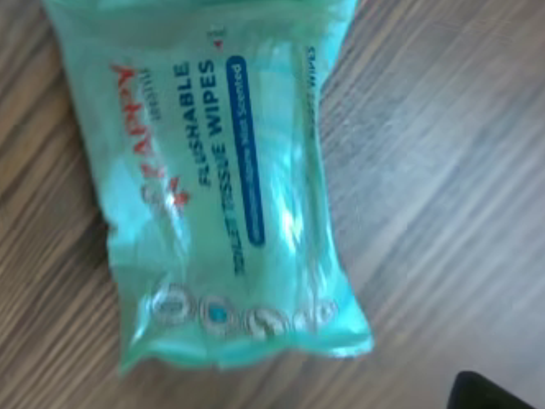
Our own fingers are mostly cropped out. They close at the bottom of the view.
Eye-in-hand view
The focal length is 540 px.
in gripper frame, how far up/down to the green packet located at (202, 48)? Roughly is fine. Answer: 2in up
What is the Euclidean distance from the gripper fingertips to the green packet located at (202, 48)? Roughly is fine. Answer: 3in
